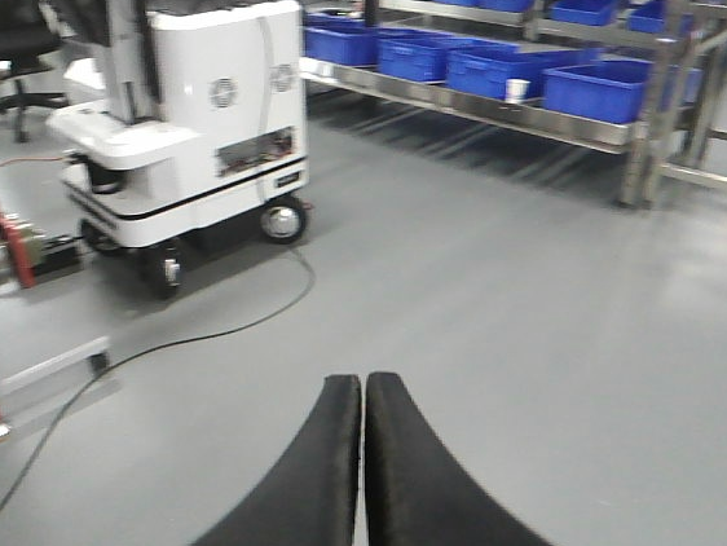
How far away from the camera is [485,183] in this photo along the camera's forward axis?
2882mm

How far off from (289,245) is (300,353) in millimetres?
670

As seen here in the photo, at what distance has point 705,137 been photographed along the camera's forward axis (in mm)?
2896

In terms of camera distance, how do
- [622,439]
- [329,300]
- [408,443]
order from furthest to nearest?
[329,300], [622,439], [408,443]

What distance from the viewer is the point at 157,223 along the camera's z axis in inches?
74.95

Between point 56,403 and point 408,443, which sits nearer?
point 408,443

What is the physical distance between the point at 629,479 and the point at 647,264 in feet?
3.36

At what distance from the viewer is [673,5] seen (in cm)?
219.4

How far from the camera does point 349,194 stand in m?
2.79

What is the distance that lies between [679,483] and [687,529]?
0.12 m

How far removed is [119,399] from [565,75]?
1965 mm

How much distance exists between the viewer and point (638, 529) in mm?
1300

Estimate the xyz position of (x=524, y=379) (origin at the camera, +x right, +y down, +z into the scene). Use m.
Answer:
(0.425, 0.282, 1.698)

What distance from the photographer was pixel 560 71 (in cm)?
253.5

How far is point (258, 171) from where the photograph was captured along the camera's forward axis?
2095mm

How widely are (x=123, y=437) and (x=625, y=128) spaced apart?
6.615ft

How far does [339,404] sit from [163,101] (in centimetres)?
193.5

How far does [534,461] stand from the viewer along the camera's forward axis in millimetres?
1454

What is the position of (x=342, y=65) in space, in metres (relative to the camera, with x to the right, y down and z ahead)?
(-0.111, -1.076, 3.289)

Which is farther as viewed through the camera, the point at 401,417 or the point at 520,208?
the point at 520,208

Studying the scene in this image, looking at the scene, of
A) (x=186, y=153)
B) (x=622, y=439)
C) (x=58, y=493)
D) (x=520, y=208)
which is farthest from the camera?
(x=520, y=208)

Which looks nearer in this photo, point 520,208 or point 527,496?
point 527,496

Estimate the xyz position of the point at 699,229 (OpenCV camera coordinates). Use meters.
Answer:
(1.275, -0.166, 2.449)
